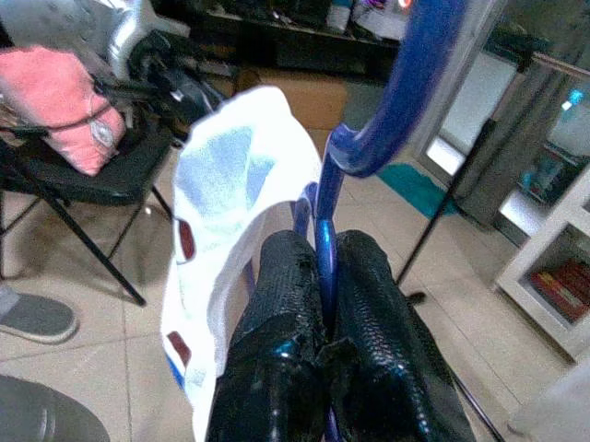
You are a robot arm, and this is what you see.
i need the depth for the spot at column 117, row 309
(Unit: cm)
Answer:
Around 109.6 centimetres.
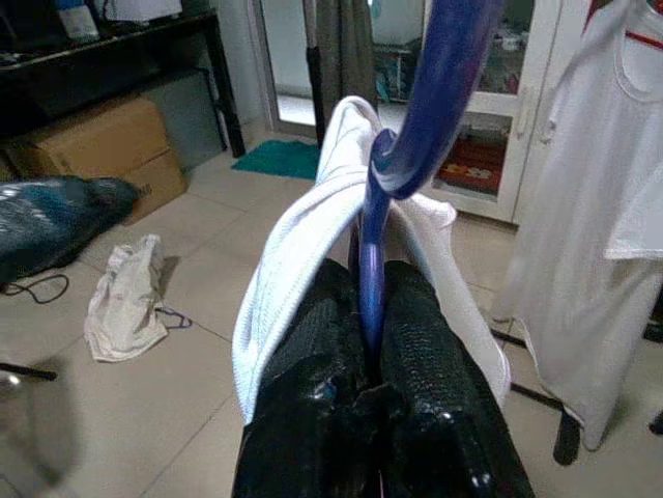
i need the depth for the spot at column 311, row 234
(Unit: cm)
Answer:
Around 8.4 centimetres.
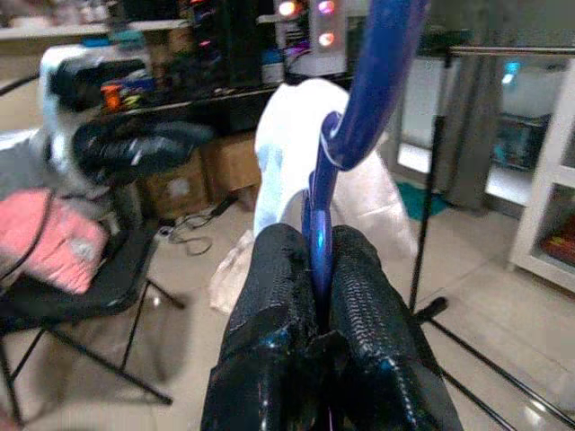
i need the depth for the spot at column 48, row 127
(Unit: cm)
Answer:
Around 29.7 centimetres.
